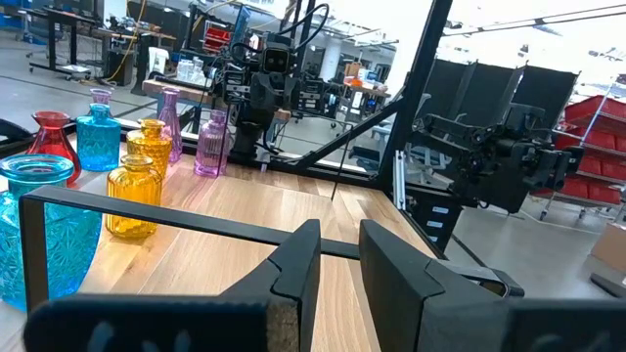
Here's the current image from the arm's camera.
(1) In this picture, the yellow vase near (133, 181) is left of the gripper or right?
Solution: left
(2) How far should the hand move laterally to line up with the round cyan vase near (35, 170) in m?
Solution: 0.24 m left
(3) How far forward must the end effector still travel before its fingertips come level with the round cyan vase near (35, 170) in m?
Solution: 0.14 m
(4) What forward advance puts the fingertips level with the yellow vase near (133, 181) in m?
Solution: 0.25 m
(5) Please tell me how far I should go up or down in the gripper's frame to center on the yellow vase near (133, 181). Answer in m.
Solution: 0.08 m down
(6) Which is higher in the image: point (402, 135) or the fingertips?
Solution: point (402, 135)
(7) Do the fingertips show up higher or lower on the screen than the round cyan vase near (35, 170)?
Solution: lower
